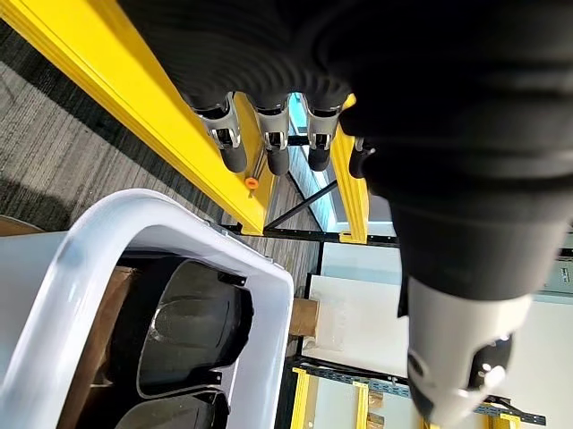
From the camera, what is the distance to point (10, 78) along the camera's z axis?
41.9 cm

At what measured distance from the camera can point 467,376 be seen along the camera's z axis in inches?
2.55

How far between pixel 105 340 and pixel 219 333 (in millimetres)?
200

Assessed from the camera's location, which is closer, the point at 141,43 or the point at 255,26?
the point at 255,26

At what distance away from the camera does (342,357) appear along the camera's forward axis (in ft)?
5.76

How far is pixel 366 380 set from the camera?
4.842 feet

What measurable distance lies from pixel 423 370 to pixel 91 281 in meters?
0.15

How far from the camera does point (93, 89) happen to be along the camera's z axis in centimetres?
41.9

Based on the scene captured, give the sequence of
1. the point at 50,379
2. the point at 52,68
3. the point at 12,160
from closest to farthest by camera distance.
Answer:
the point at 50,379 < the point at 12,160 < the point at 52,68

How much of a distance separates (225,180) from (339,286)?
1455 mm

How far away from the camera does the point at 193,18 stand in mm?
62

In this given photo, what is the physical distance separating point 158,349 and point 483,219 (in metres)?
0.32

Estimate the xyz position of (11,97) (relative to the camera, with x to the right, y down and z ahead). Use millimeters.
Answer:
(-430, -203, 423)

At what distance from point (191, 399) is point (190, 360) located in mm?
59

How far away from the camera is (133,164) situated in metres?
0.63

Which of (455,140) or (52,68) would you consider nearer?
(455,140)

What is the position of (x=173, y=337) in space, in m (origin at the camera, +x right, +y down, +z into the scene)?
(-0.133, 0.120, 0.314)

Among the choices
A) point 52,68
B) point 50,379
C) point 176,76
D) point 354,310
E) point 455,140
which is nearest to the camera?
point 455,140

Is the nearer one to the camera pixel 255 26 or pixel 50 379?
pixel 255 26

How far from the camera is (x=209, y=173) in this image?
0.65 m

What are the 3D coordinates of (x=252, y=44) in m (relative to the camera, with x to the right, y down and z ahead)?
(-0.010, -0.044, 0.066)

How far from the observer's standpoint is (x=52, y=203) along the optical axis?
19.19 inches

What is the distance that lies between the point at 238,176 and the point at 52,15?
46.5 centimetres
